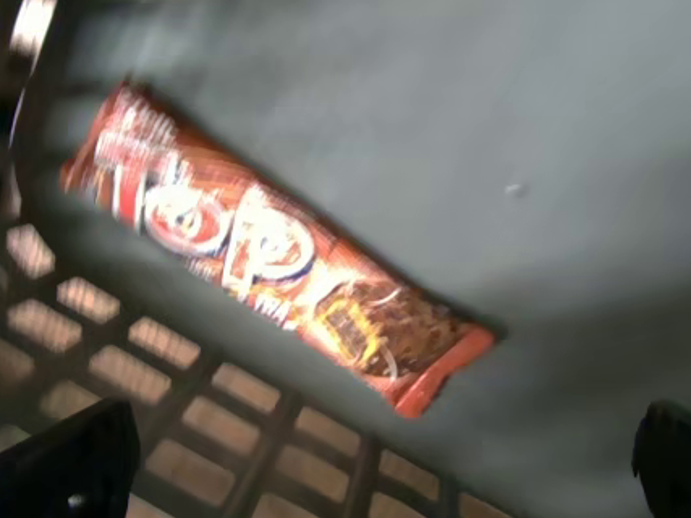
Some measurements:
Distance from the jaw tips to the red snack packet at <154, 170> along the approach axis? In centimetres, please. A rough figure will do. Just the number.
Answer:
12
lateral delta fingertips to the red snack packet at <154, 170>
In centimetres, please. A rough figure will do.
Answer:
9 to the left
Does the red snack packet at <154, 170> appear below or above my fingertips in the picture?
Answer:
above
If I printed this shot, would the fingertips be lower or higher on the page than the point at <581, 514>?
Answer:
higher
